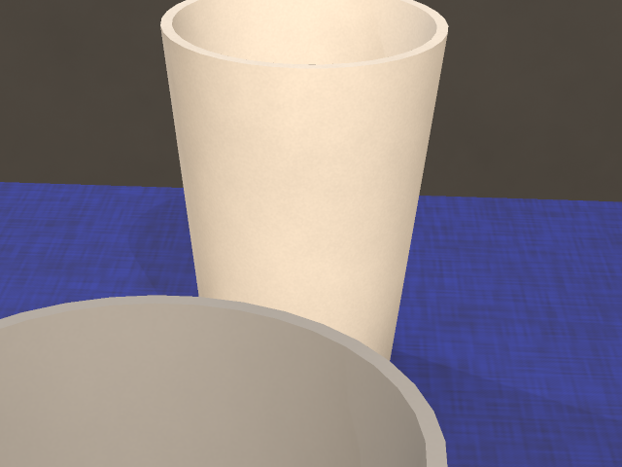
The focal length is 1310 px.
- the depth at the cup at 304,150?
[A] 32.8 centimeters
[B] 51.4 centimeters
- [A] 32.8 centimeters
- i need the depth for the point at 69,260
[A] 74.0 centimeters
[B] 46.1 centimeters
[C] 28.7 centimeters
[D] 118.8 centimeters
- [B] 46.1 centimeters
- Is the point at 512,244 out past 89 centimeters from the camera?
[A] Yes
[B] No
- [B] No
